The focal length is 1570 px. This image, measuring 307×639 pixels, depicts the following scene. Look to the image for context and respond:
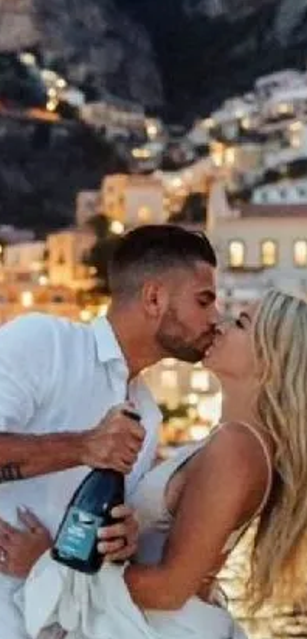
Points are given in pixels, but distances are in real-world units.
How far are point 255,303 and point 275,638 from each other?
17.9m

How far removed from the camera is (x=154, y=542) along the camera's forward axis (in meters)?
2.05

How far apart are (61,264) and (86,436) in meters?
65.2

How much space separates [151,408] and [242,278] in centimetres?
5097

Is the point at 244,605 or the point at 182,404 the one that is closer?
the point at 244,605

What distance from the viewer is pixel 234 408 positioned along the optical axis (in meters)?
2.01

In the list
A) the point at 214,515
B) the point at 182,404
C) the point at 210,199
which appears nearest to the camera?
the point at 214,515

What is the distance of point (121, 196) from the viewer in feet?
242

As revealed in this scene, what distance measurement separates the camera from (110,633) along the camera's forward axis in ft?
6.43

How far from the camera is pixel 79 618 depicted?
1964 mm

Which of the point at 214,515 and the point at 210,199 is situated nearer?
the point at 214,515

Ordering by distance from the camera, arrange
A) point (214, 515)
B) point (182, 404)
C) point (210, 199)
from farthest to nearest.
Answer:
point (210, 199), point (182, 404), point (214, 515)

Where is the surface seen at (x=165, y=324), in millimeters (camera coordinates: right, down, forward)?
(16, 7, 2099)

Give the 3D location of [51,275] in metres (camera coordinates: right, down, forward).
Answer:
(-4.33, -1.88, 66.99)

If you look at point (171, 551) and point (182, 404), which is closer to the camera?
point (171, 551)

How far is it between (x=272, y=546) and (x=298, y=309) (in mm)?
313

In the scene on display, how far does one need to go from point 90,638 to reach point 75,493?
7.3 inches

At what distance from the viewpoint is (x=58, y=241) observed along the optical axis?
6708 cm

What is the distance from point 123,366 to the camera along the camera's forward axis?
210 centimetres

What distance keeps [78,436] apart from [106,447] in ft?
0.15

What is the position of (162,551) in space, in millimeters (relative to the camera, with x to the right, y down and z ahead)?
(11, 302, 2029)

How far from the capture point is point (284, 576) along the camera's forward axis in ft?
6.91

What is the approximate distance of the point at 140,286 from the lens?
209 centimetres
